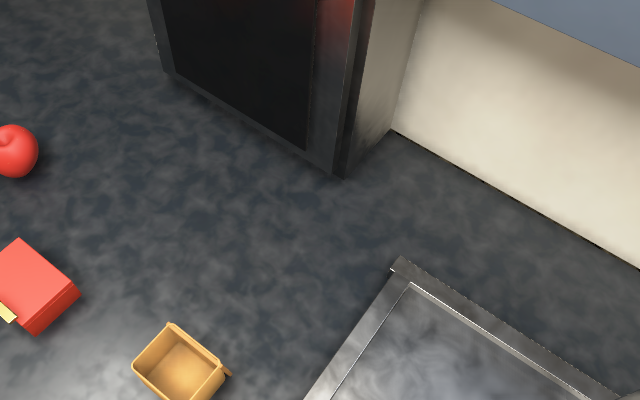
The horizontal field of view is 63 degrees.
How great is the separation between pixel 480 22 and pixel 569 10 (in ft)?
1.034

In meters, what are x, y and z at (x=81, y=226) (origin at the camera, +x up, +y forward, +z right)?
(-0.052, 1.015, -0.464)

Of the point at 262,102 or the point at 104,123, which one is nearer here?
the point at 262,102

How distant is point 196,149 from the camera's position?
1137 millimetres

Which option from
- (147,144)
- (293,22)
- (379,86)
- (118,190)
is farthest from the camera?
(147,144)

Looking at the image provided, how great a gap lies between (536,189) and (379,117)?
1.150 ft

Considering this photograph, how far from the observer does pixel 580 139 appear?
3.013 ft

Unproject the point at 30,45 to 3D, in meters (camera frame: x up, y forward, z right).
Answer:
(0.380, 1.282, -0.713)

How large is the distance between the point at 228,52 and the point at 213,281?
0.431 m

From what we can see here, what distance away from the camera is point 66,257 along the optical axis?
97.6 centimetres

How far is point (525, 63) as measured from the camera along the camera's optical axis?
88.3 cm

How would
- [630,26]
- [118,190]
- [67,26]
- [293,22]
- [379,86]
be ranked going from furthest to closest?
[67,26] > [118,190] > [379,86] > [293,22] > [630,26]

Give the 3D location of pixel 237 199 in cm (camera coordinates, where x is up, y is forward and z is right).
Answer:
(0.1, 107.2, -17.0)

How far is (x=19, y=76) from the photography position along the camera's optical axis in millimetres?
1223

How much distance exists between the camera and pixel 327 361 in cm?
90.0

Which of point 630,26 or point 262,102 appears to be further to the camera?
point 262,102

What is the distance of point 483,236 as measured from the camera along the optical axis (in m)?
1.061

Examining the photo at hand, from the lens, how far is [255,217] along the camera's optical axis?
1051mm

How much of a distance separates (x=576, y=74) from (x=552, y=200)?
29.8cm

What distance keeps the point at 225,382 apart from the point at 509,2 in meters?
0.707

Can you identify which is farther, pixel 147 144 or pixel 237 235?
pixel 147 144

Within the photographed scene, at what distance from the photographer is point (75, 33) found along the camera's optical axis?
131.6 cm

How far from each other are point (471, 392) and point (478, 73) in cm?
56.0
